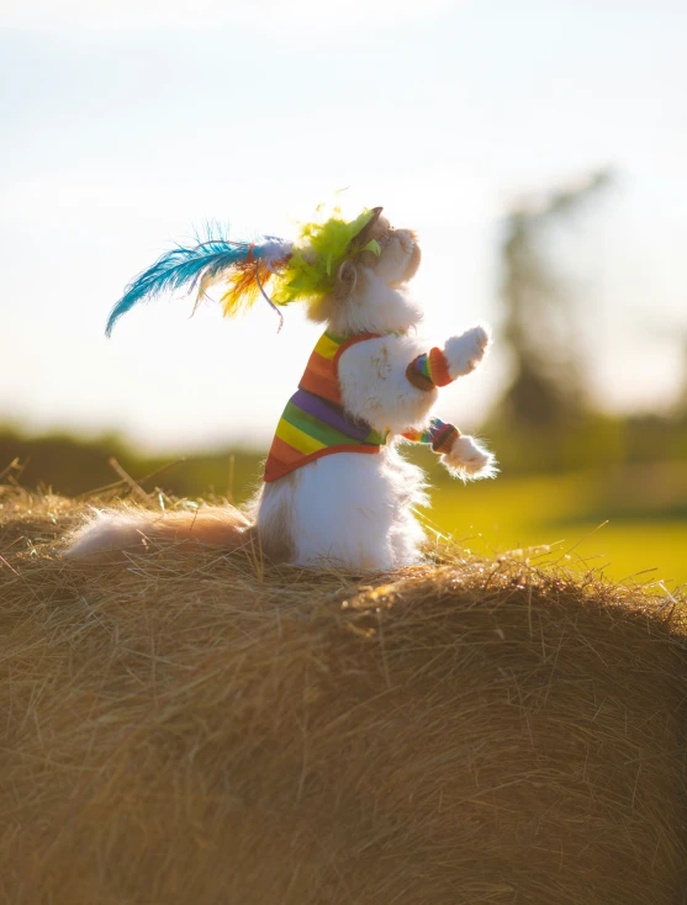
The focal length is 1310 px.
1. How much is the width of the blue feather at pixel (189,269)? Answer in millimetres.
54 mm
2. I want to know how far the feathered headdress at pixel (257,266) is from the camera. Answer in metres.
1.584 m
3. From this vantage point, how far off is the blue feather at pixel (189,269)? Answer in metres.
1.582 m
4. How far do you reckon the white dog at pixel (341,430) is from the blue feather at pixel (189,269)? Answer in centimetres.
27.0 cm
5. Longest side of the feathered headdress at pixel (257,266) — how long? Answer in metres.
0.322 m
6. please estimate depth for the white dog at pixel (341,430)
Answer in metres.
1.554 m
